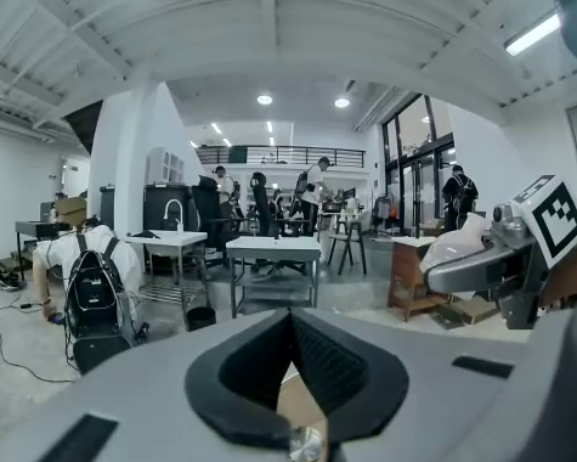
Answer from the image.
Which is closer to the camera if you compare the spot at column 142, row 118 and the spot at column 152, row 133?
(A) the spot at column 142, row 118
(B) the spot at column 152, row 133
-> A
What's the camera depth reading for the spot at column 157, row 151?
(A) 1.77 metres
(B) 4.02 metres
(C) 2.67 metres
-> C
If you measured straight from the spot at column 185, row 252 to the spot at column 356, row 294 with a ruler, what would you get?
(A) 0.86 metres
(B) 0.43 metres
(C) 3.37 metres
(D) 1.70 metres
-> D
